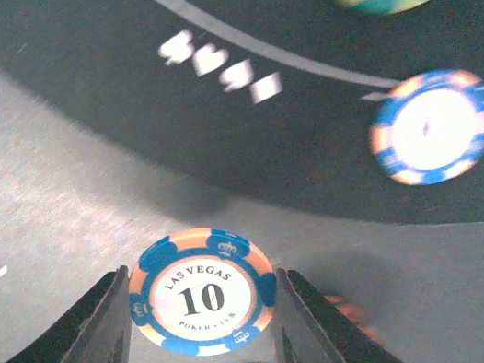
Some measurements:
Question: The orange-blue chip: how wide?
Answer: 31 mm

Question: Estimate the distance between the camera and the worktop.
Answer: 134 mm

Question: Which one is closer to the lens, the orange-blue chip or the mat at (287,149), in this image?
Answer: The orange-blue chip

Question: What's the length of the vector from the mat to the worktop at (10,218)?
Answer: 105 mm

